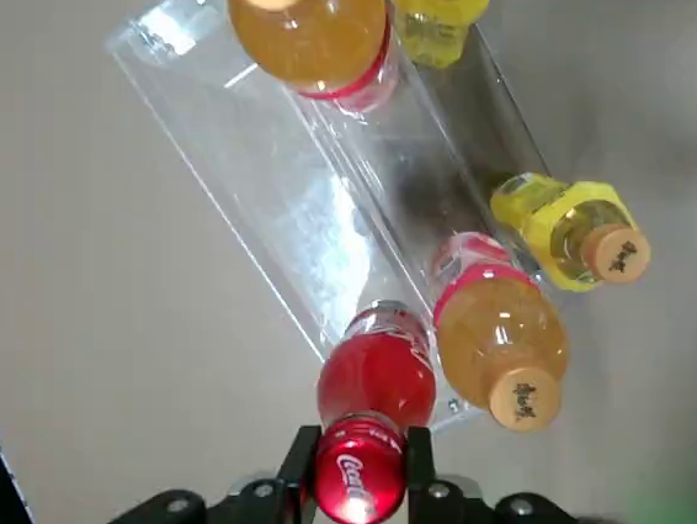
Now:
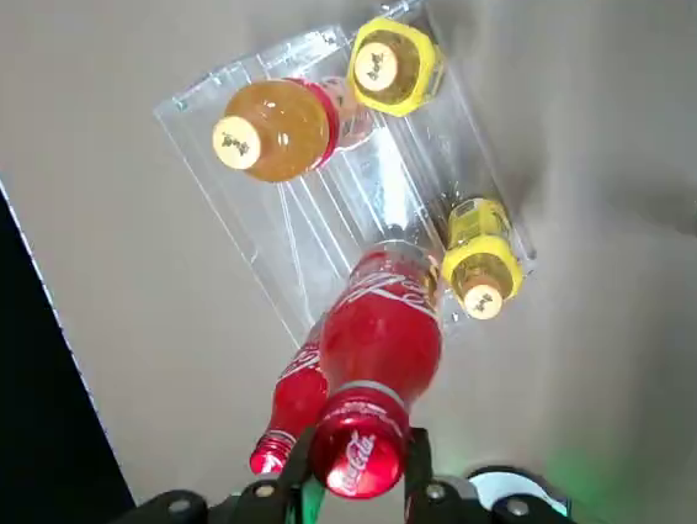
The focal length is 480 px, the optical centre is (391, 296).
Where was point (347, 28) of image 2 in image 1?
out of view
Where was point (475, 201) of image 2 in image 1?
[523, 177]
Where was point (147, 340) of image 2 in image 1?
[102, 418]
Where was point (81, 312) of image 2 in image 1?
[10, 391]
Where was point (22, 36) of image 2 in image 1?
out of view
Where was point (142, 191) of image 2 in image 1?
[88, 218]
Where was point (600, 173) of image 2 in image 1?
[662, 128]
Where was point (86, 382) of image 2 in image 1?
[18, 489]
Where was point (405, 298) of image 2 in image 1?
moved
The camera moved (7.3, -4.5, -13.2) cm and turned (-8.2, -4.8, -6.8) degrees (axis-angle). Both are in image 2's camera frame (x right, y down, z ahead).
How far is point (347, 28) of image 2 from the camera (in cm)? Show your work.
Match in image 1: out of view, so can't triangulate
Depth ~ 49.8 cm
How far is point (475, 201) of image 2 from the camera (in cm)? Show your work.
Match in image 1: (523, 177)
Lens distortion: small
Without the rotation = (523, 177) rotated by (8.2, 4.8, 6.8) degrees = (593, 117)
Parallax in x = 593 - 475 = 118 px
Pixels from centre = 593 - 391 = 202 px
Depth = (focal length * move right - pixels from centre * move ahead) / parallax = (480 * 7.3 - 202 * (-13.2)) / 118 = (3504 - (-2666.4)) / 118 = 6170.4 / 118 = 52.3 cm
